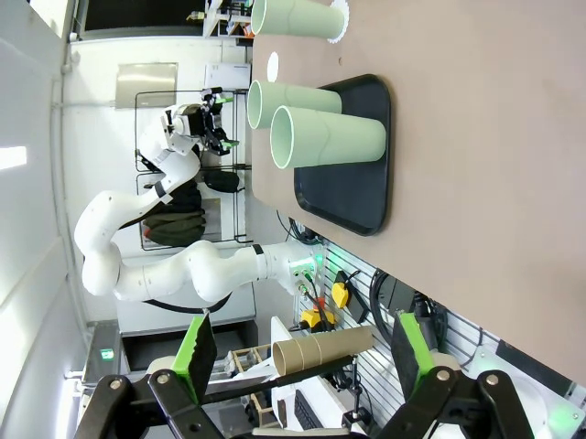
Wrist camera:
Operator: Can you tell me whether the spot at pixel (398,122) or the spot at pixel (36,317) is closer to the camera?
a: the spot at pixel (36,317)
b: the spot at pixel (398,122)
Robot: b: the spot at pixel (398,122)
Operator: How much distance separates the camera from the spot at pixel (420,273)?
a: 29.4 inches
b: 9.9 inches
c: 17.1 inches
Robot: c: 17.1 inches
Operator: Please verify whether the lens is less than 59 inches from the spot at pixel (297,332).
a: Yes
b: No
Robot: a: Yes
Operator: I need the depth offset of the spot at pixel (103,42) relative to the spot at pixel (428,409), please.
a: 30.3 inches
b: 14.5 inches
c: 132.0 inches
d: 63.3 inches
Robot: c: 132.0 inches
